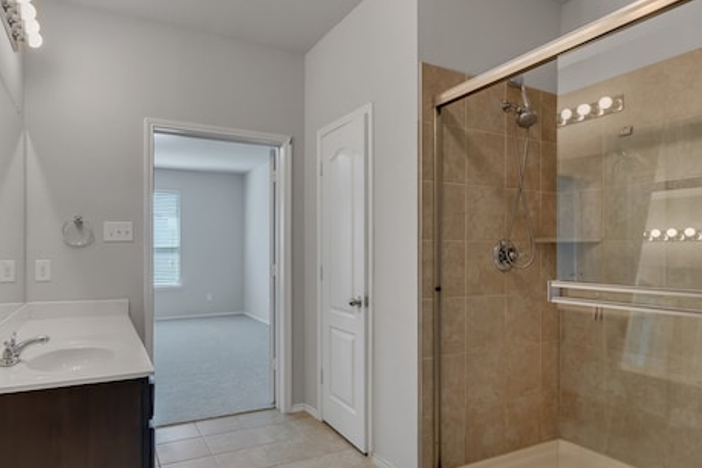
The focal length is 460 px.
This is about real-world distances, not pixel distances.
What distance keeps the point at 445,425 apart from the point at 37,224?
249cm

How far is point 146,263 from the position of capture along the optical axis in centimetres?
278

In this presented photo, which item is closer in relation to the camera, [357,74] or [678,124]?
[678,124]

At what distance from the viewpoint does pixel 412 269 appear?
2316 mm

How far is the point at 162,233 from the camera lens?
285 inches

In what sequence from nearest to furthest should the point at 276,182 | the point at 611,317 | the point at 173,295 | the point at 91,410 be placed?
the point at 91,410, the point at 611,317, the point at 276,182, the point at 173,295

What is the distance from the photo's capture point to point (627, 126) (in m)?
2.30

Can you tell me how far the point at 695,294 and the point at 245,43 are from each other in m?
2.90

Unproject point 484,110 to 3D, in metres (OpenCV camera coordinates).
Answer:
(0.70, -0.65, 2.49)

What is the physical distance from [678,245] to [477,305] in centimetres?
91

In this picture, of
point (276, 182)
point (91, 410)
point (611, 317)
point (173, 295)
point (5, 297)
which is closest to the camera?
point (91, 410)

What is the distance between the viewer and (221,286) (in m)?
7.72

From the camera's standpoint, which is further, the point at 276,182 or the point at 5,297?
the point at 276,182

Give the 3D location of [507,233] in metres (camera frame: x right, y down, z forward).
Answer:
(0.85, 0.00, 2.57)

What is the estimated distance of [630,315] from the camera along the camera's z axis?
7.48 ft

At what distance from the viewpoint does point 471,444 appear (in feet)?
7.96

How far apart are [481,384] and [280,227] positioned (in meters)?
1.70

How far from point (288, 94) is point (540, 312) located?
222 cm

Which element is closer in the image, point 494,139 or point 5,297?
point 5,297

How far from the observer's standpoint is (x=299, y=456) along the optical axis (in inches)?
100

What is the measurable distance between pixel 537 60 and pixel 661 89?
2.58ft

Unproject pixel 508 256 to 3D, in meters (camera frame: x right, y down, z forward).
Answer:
(0.86, 0.13, 2.57)

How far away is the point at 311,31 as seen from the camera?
306 centimetres
